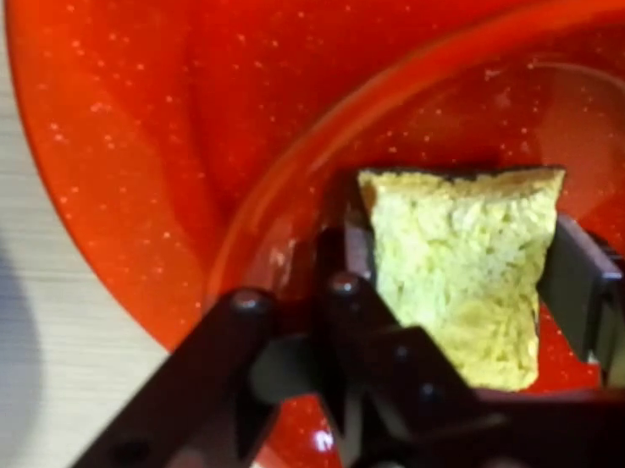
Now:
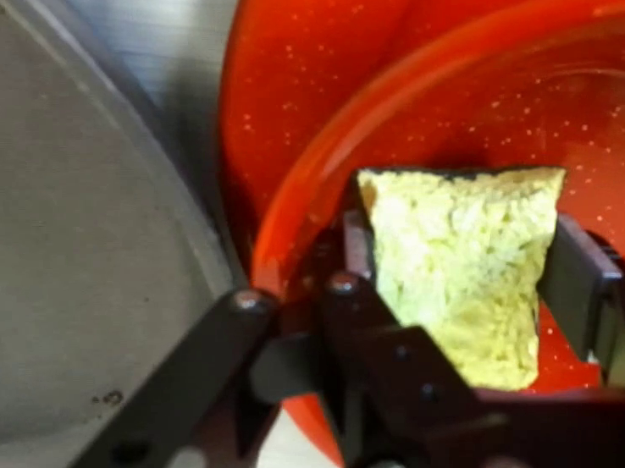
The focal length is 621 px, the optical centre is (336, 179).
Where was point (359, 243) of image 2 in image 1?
moved
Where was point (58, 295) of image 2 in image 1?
out of view
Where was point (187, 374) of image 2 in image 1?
on the gripper
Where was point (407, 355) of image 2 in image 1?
on the gripper
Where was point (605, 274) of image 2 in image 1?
on the gripper
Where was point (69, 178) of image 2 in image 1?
out of view
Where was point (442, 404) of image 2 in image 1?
on the gripper
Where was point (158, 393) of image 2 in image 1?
on the gripper
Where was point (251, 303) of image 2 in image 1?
on the gripper
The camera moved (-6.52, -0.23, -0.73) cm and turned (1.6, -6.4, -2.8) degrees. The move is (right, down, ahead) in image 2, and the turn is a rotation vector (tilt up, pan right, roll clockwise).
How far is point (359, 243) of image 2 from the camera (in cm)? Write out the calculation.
In image 1: it moved, so can't triangulate
Depth by eye ≈ 14.6 cm
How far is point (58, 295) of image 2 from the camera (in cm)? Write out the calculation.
In image 1: out of view, so can't triangulate
Depth by eye ≈ 23.0 cm
